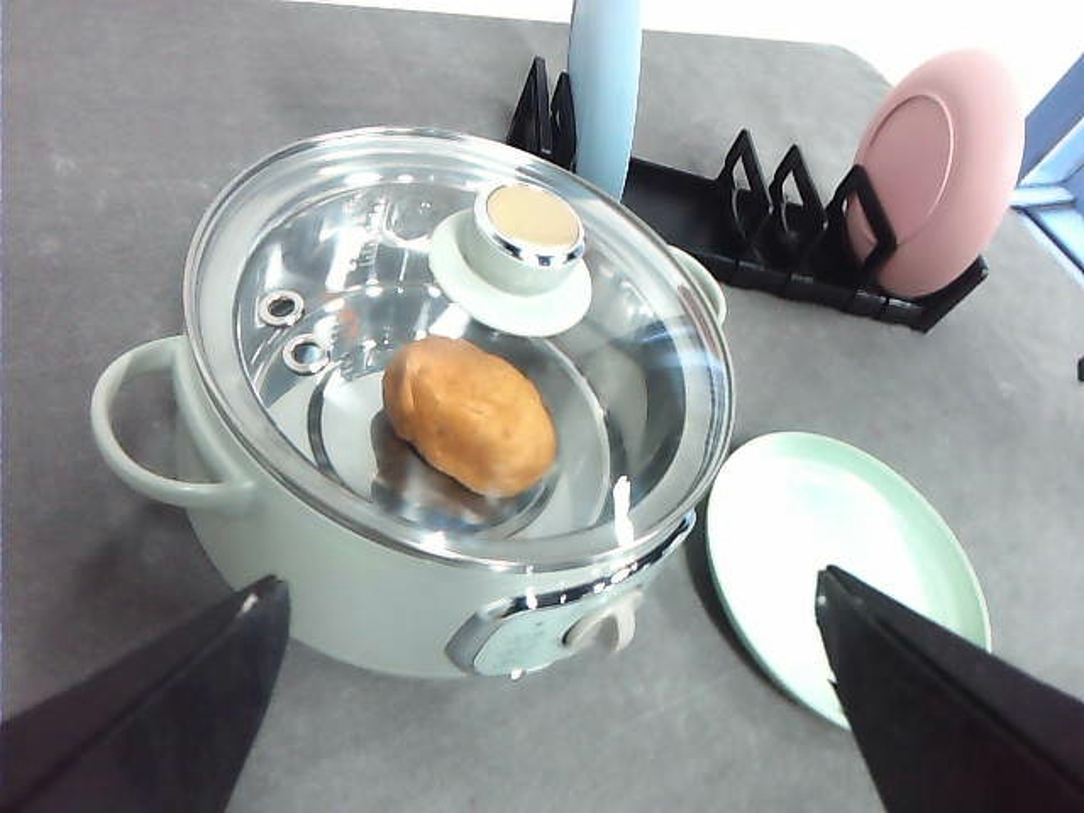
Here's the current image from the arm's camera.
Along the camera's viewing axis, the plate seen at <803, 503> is 540 millimetres out.
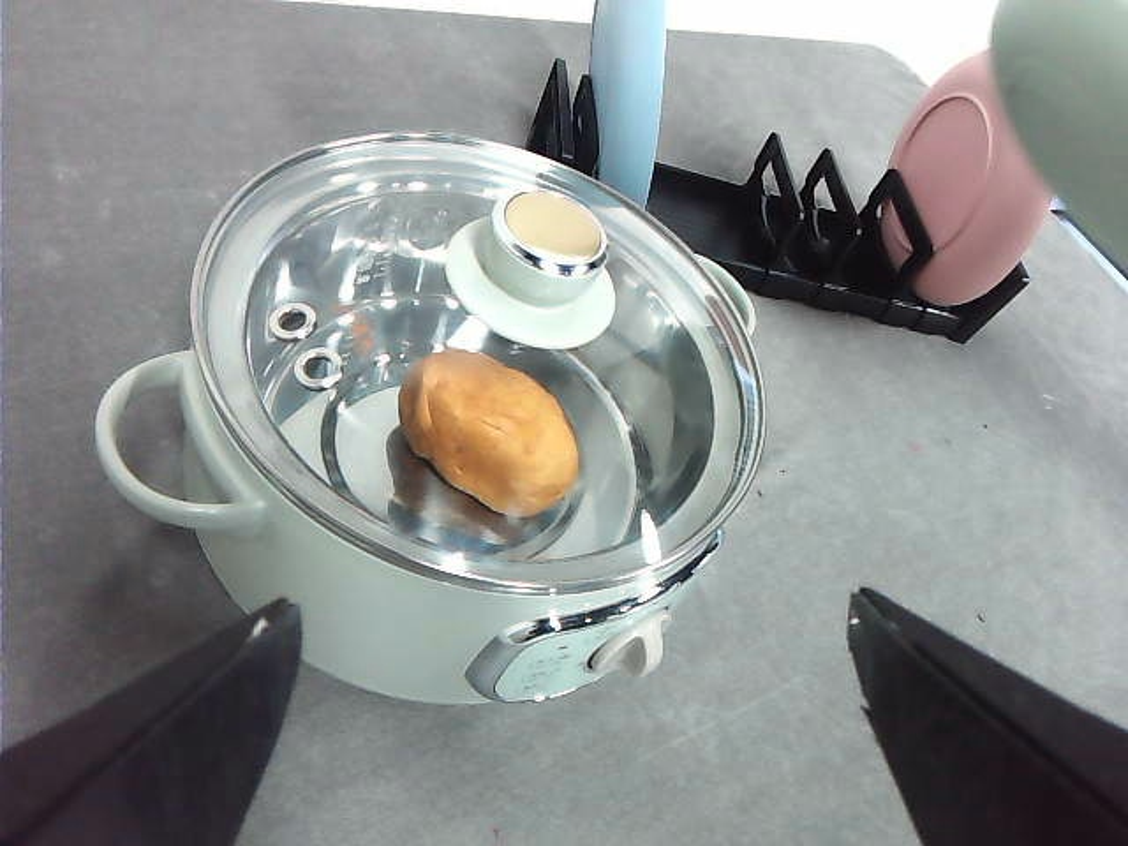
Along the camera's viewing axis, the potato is 356 millimetres out.
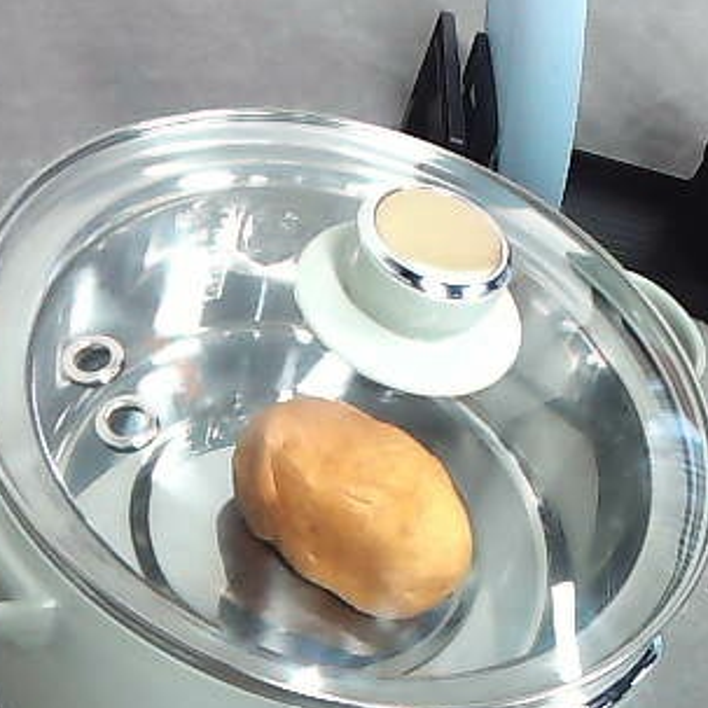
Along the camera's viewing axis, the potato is 355 millimetres out.
